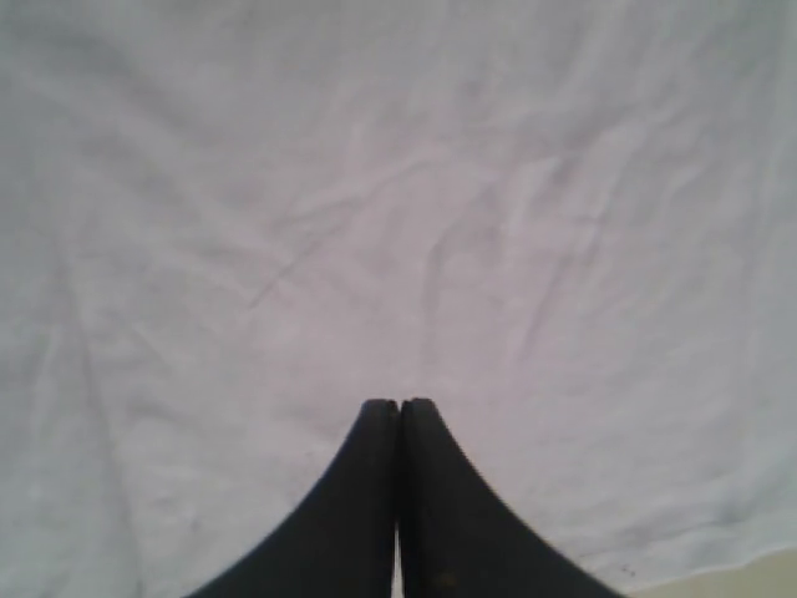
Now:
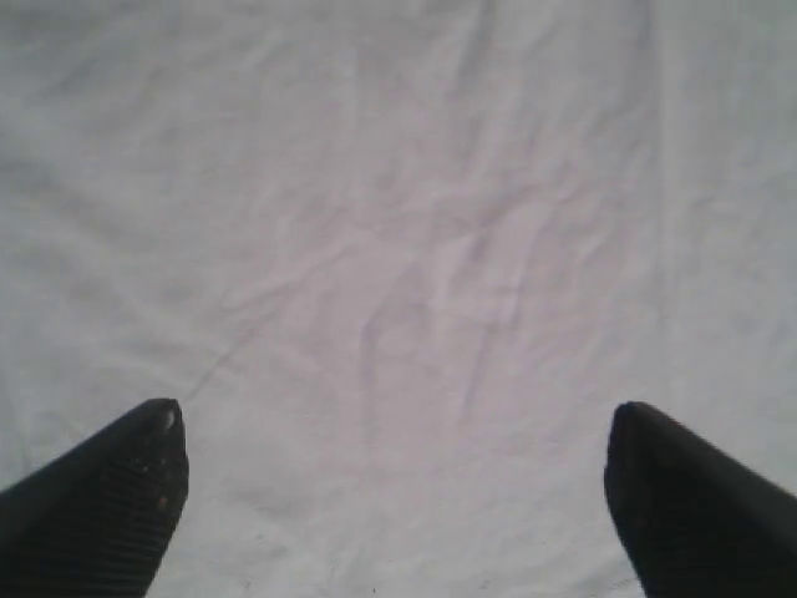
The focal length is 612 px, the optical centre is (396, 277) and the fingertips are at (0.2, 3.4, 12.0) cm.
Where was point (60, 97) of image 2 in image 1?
out of view
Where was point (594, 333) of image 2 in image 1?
[673, 273]
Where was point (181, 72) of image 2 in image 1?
out of view
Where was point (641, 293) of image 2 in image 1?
[729, 234]
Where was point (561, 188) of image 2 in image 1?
[658, 113]
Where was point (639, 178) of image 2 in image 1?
[745, 108]
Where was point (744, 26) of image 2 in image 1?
out of view
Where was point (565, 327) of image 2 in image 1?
[643, 264]
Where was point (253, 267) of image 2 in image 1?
[322, 176]
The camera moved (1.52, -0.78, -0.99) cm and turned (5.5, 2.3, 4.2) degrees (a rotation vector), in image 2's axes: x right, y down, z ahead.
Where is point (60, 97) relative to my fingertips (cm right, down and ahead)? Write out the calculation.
Match in image 1: out of view, so can't triangulate
Depth ~ 19.2 cm
Right of the camera = (x - centre x) * depth / focal length = (60 - 396) * 19.2 / 612 = -10.5 cm
Down from the camera = (y - centre y) * depth / focal length = (97 - 277) * 19.2 / 612 = -5.6 cm
Offset = (right, down, depth) - fingertips = (-10.5, -5.6, 19.2) - (0.2, 3.4, 12.0) = (-10.7, -9.0, 7.2) cm
Between the fingers? no
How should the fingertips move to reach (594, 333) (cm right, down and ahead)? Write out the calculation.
Match in image 1: (673, 273)
Lens distortion: small
With the camera's turn undone = (673, 273) rotated by (-5.5, -2.3, -4.2) degrees = (646, 312)
Shift in x = 646 - 594 = 52 px
Pixels from centre = 646 - 396 = 250 px
Depth = (focal length * move right - pixels from centre * move ahead) / shift = (612 * 1.52 - 250 * (-0.99)) / 52 = (930.24 - (-247.5)) / 52 = 1177.74 / 52 = 22.6 cm
Right of the camera = (x - centre x) * depth / focal length = (594 - 396) * 22.6 / 612 = 7.3 cm
Down from the camera = (y - centre y) * depth / focal length = (333 - 277) * 22.6 / 612 = 2.1 cm
Offset = (right, down, depth) - fingertips = (7.3, 2.1, 22.6) - (0.2, 3.4, 12.0) = (7.1, -1.3, 10.6) cm
Between the fingers? no
